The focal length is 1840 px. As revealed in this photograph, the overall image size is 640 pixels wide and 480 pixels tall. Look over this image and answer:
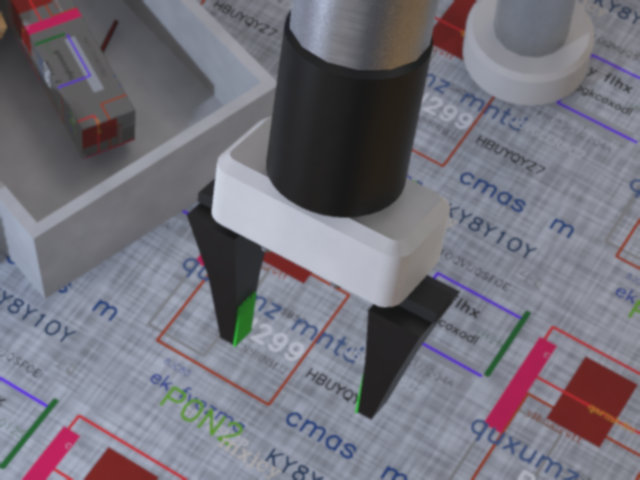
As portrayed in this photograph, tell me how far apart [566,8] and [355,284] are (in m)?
0.587

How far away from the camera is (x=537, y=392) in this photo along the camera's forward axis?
120.9cm

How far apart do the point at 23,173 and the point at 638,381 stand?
17.54 inches

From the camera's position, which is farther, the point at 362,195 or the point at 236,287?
the point at 236,287

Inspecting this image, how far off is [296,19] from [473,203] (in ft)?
2.017

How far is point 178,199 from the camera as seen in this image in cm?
126.3

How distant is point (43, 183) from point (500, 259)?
0.321 meters

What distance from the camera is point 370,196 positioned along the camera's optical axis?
0.723 metres

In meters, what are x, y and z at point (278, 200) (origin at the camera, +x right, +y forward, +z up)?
(-0.017, 0.741, 0.016)

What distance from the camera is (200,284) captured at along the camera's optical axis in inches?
49.07

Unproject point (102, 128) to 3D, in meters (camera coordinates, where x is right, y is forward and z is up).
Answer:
(-0.149, 1.261, 0.076)

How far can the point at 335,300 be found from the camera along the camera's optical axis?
4.076 ft

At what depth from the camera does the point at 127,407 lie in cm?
119.5

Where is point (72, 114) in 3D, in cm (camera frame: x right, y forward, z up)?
(-16.9, 125.8, 8.6)

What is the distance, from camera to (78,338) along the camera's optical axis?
48.09 inches

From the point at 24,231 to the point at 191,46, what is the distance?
0.210 meters

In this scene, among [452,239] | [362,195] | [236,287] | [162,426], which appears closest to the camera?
[362,195]

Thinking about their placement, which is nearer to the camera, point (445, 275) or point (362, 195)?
point (362, 195)

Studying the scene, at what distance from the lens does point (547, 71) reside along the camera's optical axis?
1308 millimetres

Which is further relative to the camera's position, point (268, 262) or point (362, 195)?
point (268, 262)

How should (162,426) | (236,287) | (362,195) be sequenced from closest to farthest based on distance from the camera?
(362,195)
(236,287)
(162,426)

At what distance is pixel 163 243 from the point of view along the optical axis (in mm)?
1263
